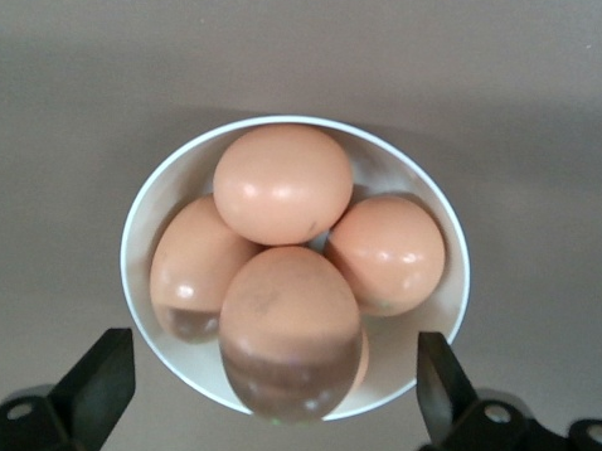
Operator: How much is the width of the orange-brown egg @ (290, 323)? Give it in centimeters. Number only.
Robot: 4.3
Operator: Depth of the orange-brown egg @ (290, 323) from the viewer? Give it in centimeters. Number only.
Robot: 13.9
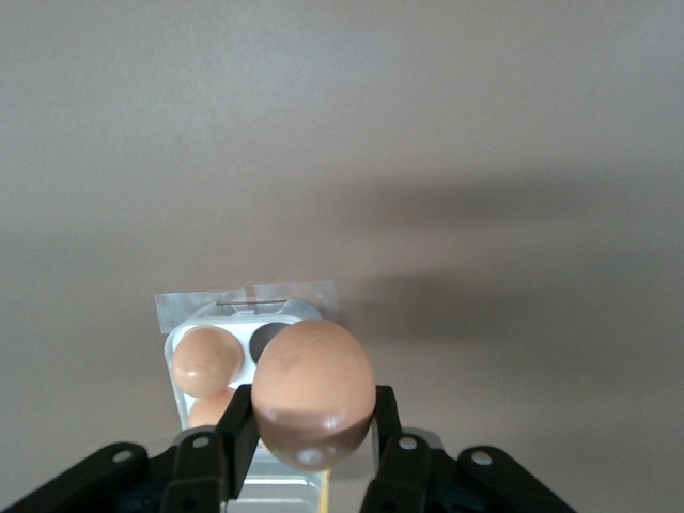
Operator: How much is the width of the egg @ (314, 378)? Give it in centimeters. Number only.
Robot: 4.3
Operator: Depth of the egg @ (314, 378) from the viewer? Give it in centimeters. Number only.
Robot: 13.8
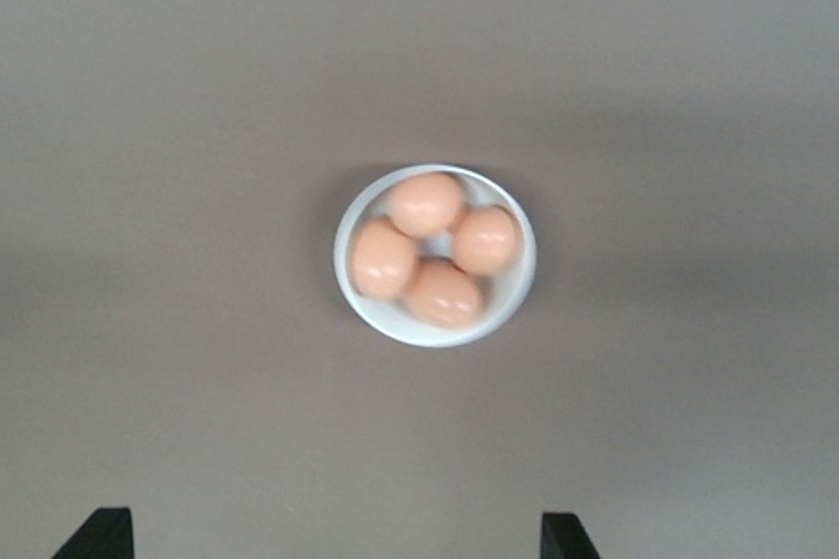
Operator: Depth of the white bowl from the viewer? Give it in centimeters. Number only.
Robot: 44.2
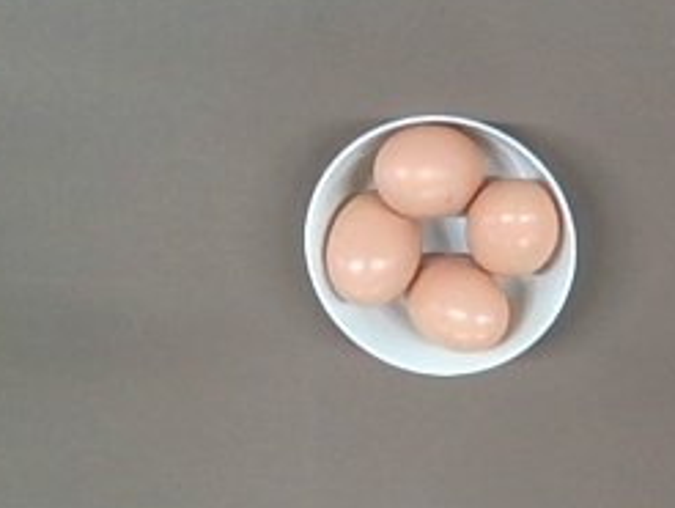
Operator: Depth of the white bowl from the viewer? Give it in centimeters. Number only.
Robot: 48.5
